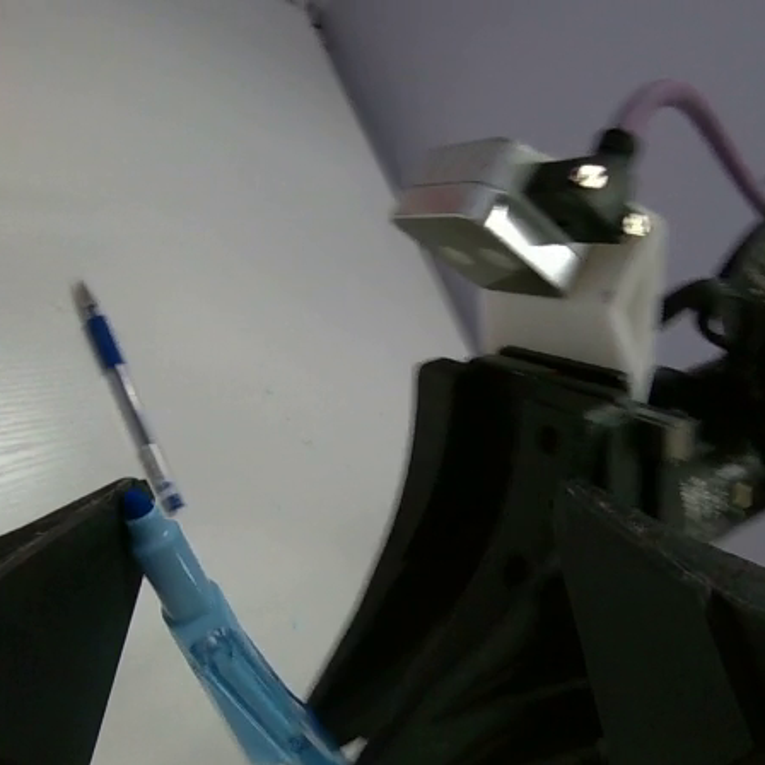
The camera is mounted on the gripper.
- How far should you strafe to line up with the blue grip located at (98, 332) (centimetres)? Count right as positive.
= -14.3
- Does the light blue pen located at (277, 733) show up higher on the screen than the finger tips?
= no
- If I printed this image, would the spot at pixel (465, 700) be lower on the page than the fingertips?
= yes
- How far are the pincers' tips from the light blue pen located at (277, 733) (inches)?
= 2.3
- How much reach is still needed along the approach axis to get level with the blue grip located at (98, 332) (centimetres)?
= 17.9
